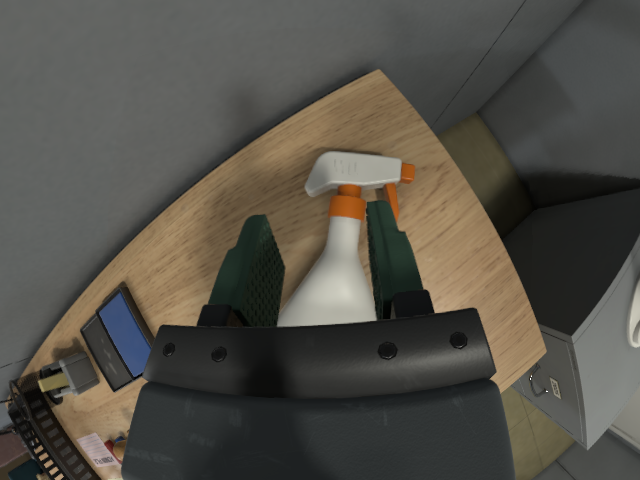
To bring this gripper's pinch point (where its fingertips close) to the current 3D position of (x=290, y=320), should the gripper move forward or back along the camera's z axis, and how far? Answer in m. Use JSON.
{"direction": "forward", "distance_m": 0.087}

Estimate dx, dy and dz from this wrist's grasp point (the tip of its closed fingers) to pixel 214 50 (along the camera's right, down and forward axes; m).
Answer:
(-0.074, -0.131, 0.015)

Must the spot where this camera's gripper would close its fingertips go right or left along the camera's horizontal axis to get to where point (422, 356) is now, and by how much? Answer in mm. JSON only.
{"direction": "right", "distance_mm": 23}

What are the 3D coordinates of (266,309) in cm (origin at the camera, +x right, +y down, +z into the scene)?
(-2.2, 2.9, 10.8)

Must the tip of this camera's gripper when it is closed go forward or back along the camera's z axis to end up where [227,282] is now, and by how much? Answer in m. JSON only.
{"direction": "back", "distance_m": 0.040}

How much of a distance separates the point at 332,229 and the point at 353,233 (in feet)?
0.06

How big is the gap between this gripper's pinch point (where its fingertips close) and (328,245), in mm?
102

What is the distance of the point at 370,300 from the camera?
0.23m

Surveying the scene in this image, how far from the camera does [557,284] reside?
0.48m

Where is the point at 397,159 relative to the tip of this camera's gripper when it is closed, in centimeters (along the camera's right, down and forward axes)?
(6.9, -7.1, 9.8)

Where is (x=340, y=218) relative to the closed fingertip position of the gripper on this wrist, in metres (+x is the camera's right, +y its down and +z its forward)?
(0.017, -0.017, 0.097)

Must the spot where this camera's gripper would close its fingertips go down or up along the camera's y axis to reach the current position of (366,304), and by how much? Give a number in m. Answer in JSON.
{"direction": "down", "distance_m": 0.055}

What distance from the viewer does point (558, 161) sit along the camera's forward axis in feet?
2.39

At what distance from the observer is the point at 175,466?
1.59 inches

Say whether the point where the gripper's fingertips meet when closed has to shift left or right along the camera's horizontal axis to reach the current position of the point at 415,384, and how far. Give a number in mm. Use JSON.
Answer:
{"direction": "right", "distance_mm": 20}

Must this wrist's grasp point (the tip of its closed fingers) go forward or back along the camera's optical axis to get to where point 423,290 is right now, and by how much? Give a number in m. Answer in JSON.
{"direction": "back", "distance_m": 0.056}

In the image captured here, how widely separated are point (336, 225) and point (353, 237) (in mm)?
18

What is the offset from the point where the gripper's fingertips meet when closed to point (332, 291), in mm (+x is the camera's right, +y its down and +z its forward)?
(9, 43, 87)

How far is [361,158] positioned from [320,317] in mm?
141

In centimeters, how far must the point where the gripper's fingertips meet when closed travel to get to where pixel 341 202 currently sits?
10.1
